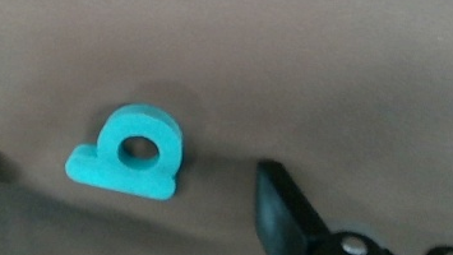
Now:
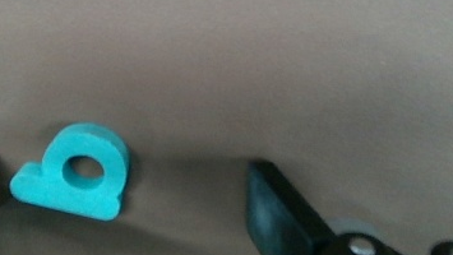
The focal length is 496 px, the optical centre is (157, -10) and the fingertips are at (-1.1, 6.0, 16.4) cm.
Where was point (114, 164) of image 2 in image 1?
[169, 144]
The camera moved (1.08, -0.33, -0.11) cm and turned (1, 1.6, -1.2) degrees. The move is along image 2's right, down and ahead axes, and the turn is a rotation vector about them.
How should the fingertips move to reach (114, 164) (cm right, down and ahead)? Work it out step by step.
In image 1: (169, 144)
Lens distortion: small
Without the rotation = (169, 144) rotated by (-1, -1.6, 1.2) degrees = (152, 154)
Shift in x = 152 - 114 = 38 px
Pixels from centre = 152 - 157 = -5 px
Depth = (focal length · move right - pixels from centre · move ahead) / shift = (496 · 1.08 - (-5) · (-0.11)) / 38 = (535.68 - 0.55) / 38 = 535.13 / 38 = 14.1 cm
Right of the camera = (x - centre x) · depth / focal length = (114 - 157) · 14.1 / 496 = -1.2 cm
Down from the camera = (y - centre y) · depth / focal length = (164 - (-10)) · 14.1 / 496 = 4.9 cm
From the fingertips = (right, down, depth) - fingertips = (-1.2, 4.9, 14.1) - (-1.1, 6.0, 16.4) = (-0.1, -1.1, -2.3) cm
Between the fingers? maybe
